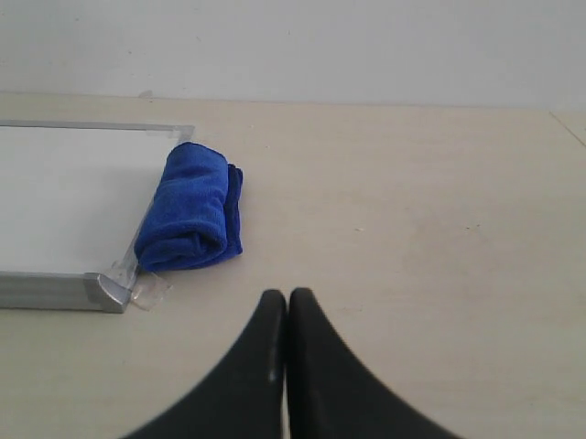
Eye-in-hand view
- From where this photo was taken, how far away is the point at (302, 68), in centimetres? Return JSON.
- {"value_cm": 63.7}
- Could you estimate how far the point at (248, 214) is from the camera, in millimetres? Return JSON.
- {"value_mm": 447}
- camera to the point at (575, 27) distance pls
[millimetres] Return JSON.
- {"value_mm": 596}
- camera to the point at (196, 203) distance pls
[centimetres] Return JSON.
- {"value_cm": 39.7}
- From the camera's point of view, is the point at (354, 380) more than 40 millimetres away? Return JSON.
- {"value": true}
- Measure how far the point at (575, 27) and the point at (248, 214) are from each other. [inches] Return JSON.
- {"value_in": 19.8}
